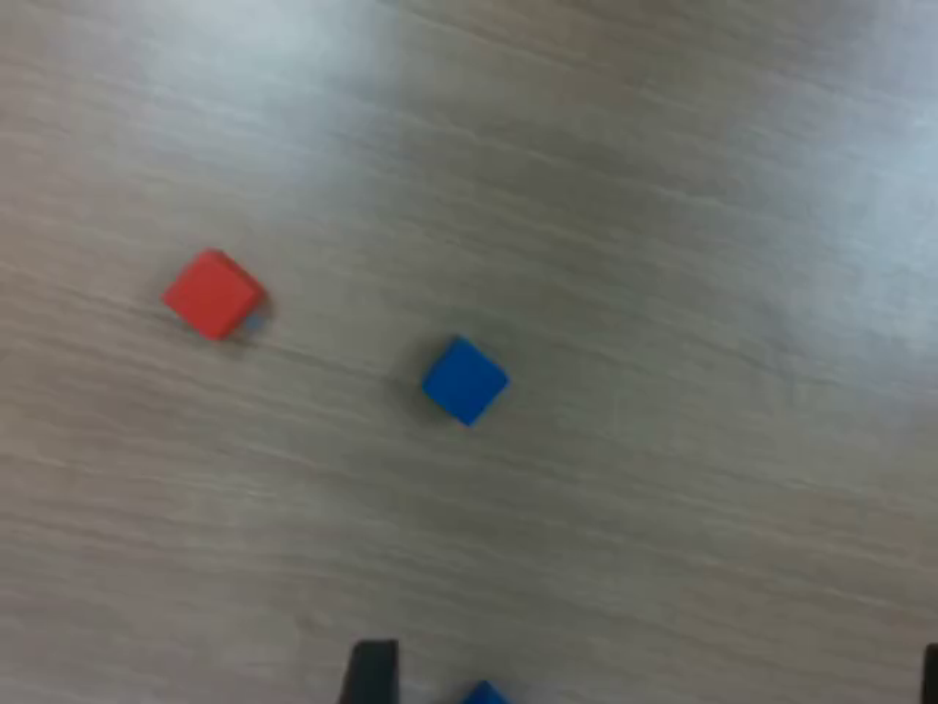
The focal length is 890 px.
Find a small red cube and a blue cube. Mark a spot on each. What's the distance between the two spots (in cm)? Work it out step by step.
Small red cube: at (213, 294), depth: about 33.5 cm
Blue cube: at (463, 382), depth: about 34.4 cm
Offset across the image: about 9.9 cm
Depth offset = 34.4 - 33.5 = 0.9 cm
Total distance = sqrt(offset across the image^2 + depth offset^2) = sqrt(9.9^2 + 0.9^2) = 9.9 cm
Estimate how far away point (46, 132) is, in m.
0.352
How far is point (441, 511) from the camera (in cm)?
37.6
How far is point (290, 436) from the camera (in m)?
0.370
